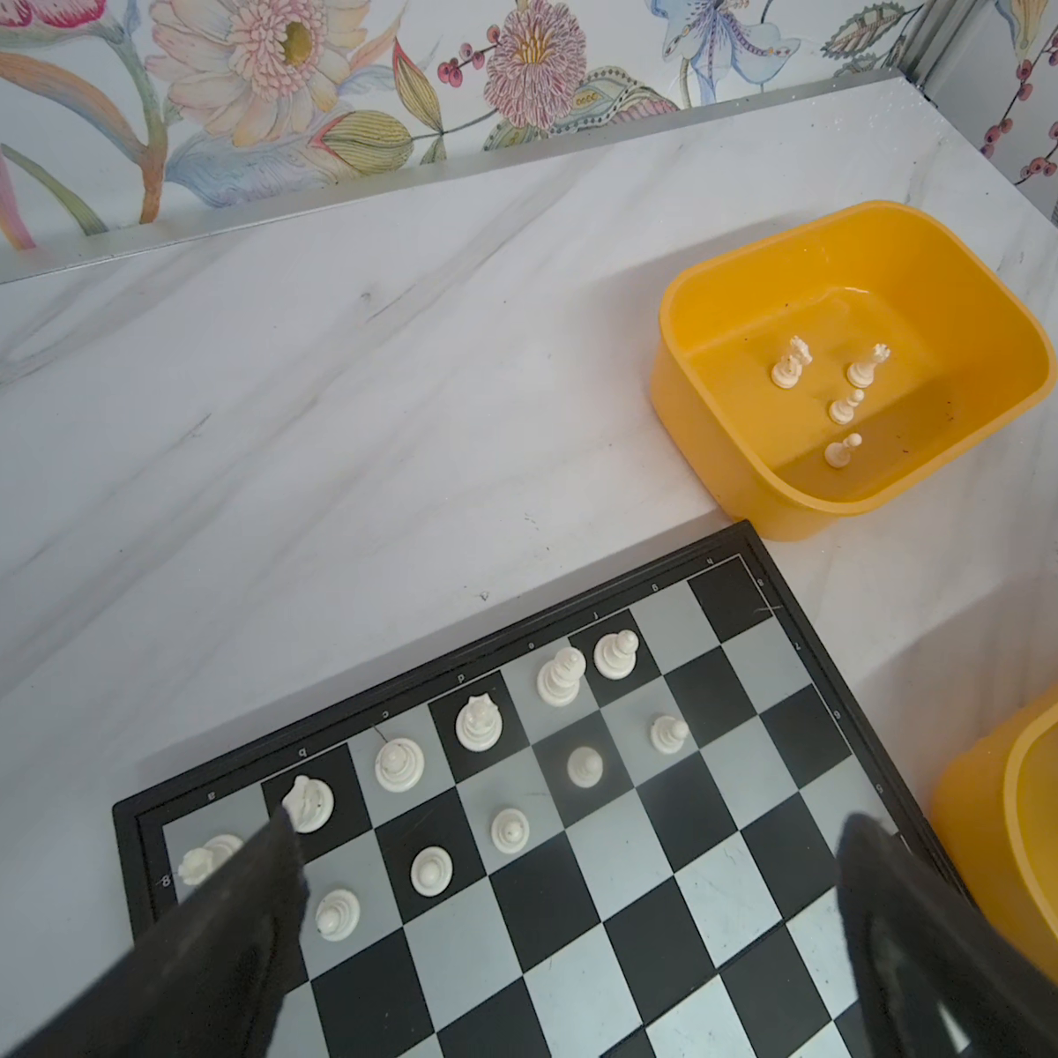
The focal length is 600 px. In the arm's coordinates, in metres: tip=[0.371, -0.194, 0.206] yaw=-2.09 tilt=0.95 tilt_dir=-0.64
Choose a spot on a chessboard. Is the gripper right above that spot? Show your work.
Chessboard: at (649, 915)
Where the gripper would land: (500, 850)
Error right in the picture ≈ 0.063 m
Error up in the picture ≈ -0.023 m
Picture right, in the arm's axes = (cos(yaw), sin(yaw)) = (cos(-2.09), sin(-2.09)) = (-0.496, -0.868)
Picture up, in the arm's axes = (-sin(yaw), cos(yaw)) = (0.868, -0.496)
Move = error right * picture right + error up * picture up = 0.063 * (-0.496, -0.868) + (-0.023) * (0.868, -0.496) = (-0.051, -0.043) m
New position = tip + move = (0.371, -0.194) + (-0.051, -0.043) = (0.320, -0.237) m
Length of the move = sqrt((-0.051)^2 + (-0.043)^2) = 0.067 m
Lined up (within 0.02 m)? 0.067 >= 0.02, so no
